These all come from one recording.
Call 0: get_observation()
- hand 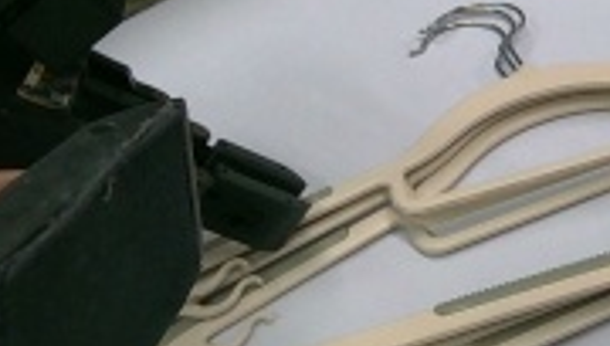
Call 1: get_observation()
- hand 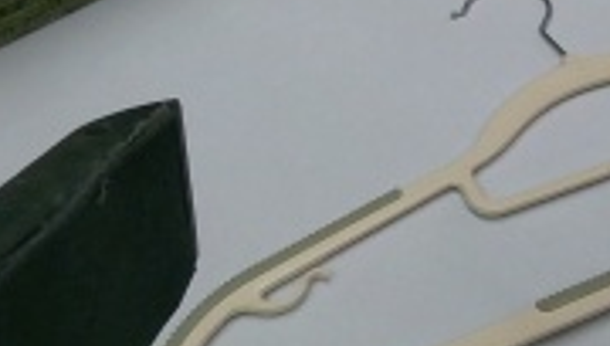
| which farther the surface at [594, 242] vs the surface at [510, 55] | The surface at [510, 55] |
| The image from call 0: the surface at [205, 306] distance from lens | 30 cm |
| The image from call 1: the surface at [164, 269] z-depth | 9 cm |
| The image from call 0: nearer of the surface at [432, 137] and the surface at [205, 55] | The surface at [432, 137] |
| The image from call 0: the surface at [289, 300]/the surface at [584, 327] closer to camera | The surface at [584, 327] |
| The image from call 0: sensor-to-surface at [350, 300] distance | 29 cm |
